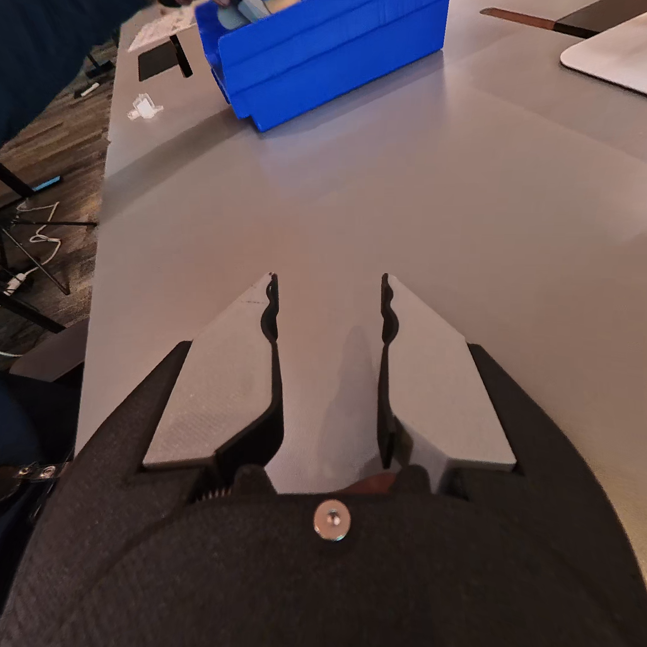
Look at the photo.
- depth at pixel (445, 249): 22.4 cm
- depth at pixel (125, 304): 28.4 cm
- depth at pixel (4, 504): 24.7 cm
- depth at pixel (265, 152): 36.2 cm
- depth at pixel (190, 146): 42.4 cm
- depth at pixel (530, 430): 6.9 cm
